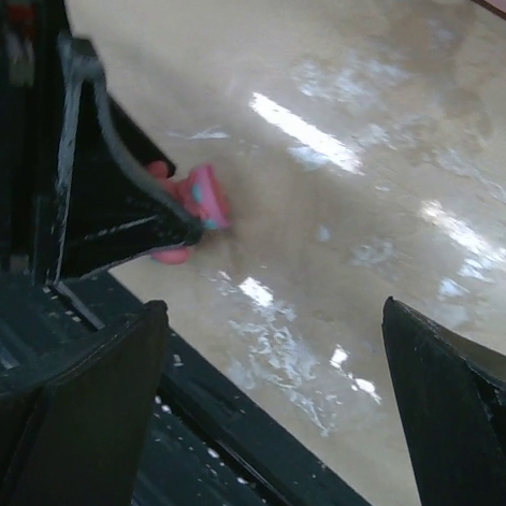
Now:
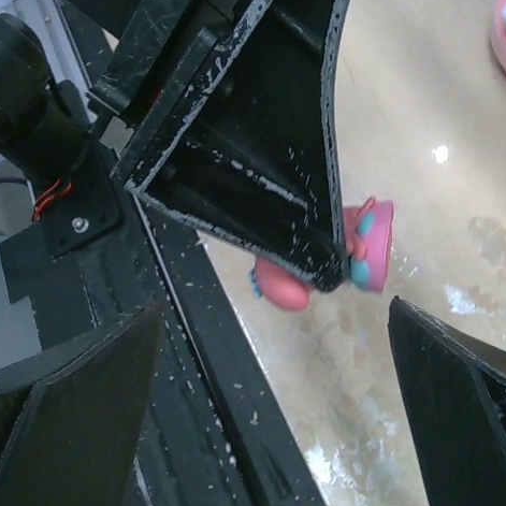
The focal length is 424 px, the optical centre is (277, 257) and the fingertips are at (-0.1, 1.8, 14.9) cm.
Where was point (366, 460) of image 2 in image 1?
[280, 352]
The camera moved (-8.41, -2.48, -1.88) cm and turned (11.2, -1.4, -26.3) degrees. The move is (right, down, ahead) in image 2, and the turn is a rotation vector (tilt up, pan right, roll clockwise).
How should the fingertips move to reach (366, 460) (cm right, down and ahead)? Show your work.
Match in image 1: (280, 352)
Lens distortion: small
Corrected for the turn = (280, 352) rotated by (-11.2, 1.4, 26.3) degrees = (226, 434)
Shift in x = 226 - 366 = -140 px
Pixels from centre = 226 - 277 = -51 px
Depth = (focal length * move right - pixels from centre * move ahead) / shift = (424 * (-8.41) - (-51) * (-1.88)) / (-140) = (-3565.84 - 95.88) / (-140) = -3661.72 / (-140) = 26.2 cm
Right of the camera = (x - centre x) * depth / focal length = (366 - 277) * 26.2 / 424 = 5.5 cm
Down from the camera = (y - centre y) * depth / focal length = (460 - 257) * 26.2 / 424 = 12.5 cm
From the fingertips = (right, down, depth) - fingertips = (5.5, 12.5, 26.2) - (-0.1, 1.8, 14.9) = (5.6, 10.7, 11.3) cm
Is that point where the fingertips would close? no
